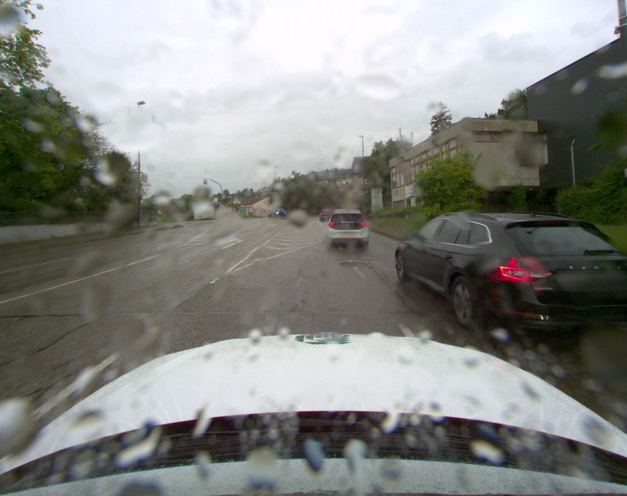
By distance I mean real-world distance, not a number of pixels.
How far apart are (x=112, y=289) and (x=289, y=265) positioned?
4113 millimetres

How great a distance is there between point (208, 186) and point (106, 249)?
41539 mm

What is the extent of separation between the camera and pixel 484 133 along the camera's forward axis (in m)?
23.6

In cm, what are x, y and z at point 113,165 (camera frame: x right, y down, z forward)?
(-1494, -613, 2481)

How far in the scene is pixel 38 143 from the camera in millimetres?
17837

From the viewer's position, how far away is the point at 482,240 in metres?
4.05

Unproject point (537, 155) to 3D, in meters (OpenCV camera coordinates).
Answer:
(16.96, -6.93, 24.44)

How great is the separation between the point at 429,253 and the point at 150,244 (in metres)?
14.8

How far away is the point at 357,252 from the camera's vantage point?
1345cm

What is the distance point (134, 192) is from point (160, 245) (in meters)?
14.0

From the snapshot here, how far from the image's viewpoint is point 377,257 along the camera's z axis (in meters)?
10.8

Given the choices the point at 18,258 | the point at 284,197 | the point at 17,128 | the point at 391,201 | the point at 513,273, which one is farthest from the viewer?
the point at 284,197

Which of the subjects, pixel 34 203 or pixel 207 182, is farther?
pixel 207 182

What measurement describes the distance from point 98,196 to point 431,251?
25.1 m

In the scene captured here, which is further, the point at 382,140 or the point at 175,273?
the point at 382,140

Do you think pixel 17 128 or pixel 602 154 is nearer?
pixel 17 128

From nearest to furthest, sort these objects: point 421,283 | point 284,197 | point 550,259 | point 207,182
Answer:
1. point 550,259
2. point 421,283
3. point 207,182
4. point 284,197

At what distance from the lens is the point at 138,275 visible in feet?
27.4

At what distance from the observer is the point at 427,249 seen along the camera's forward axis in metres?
5.72

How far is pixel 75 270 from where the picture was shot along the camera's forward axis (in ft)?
31.5

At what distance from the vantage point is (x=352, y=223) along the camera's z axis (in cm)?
1333

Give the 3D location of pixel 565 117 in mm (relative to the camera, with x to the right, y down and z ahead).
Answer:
(17190, -8726, 21656)

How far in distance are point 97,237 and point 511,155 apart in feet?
91.5
